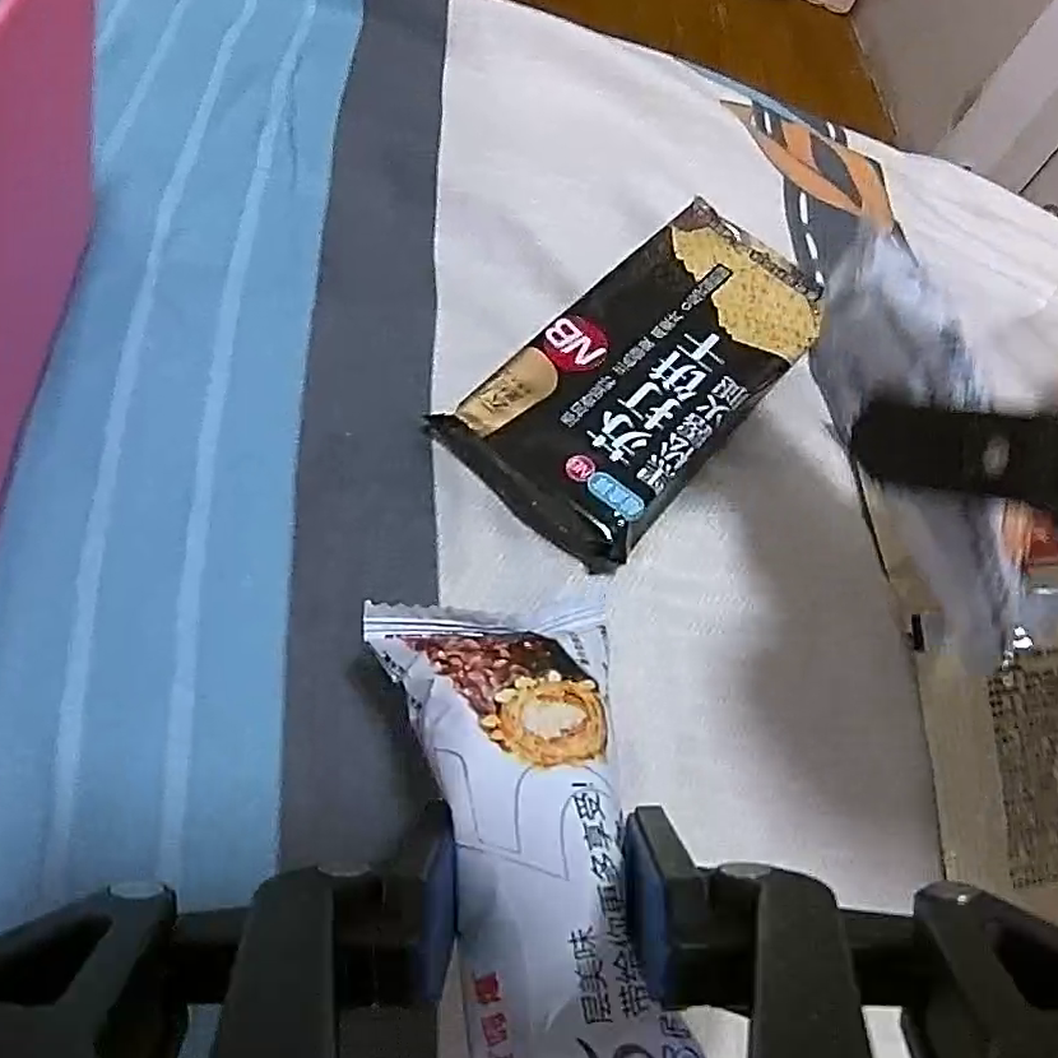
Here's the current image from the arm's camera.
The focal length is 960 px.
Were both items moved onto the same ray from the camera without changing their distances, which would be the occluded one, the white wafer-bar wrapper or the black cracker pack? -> the black cracker pack
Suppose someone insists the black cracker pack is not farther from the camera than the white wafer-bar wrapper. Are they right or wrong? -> wrong
